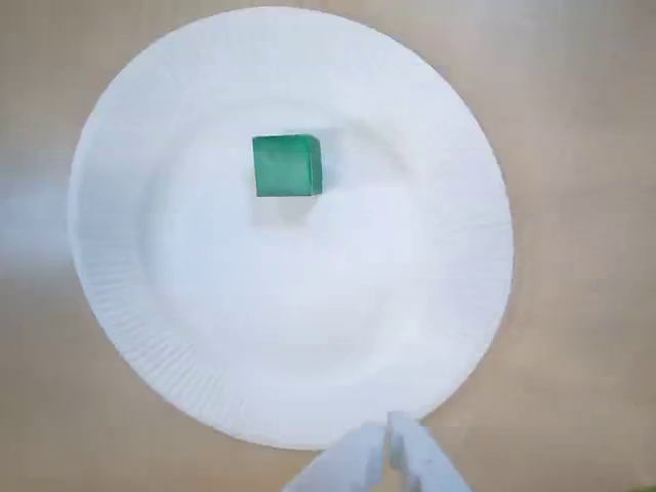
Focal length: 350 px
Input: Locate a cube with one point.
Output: (288,165)
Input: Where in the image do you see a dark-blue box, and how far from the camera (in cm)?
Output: This photo doesn't show any dark-blue box.
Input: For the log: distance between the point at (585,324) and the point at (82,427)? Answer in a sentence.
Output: As the crow flies, the point at (585,324) to the point at (82,427) is 26.7cm.
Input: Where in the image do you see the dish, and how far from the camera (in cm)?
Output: (309,309), 17.1cm
